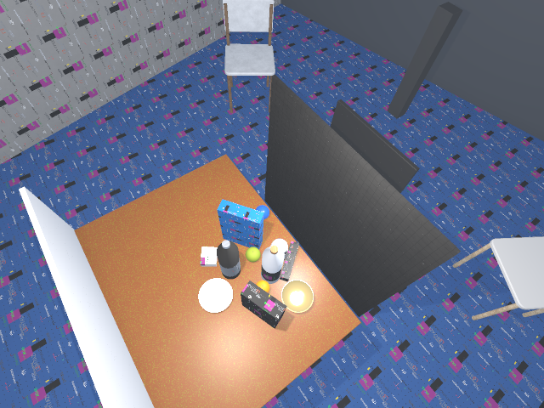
Prompt: Of the bottle at (229, 259) and the box at (289, 261), which is a longer way from the camera?
Response: The box

Prompt: Of pixel (218, 308) and pixel (340, 292), which is a longer way from the camera?
Response: Pixel (340, 292)

Prompt: Estimate depth: the plate at (215, 295).
Response: About 1.37 m

Prompt: Depth reading at pixel (255, 260)?
Response: About 1.42 m

Prompt: What's the 3D distance the bottle at (229, 259) to the plate at (215, 295)?
Response: About 0.26 m

Prompt: How far is the box at (289, 261) from pixel (218, 308)?
Response: About 0.37 m

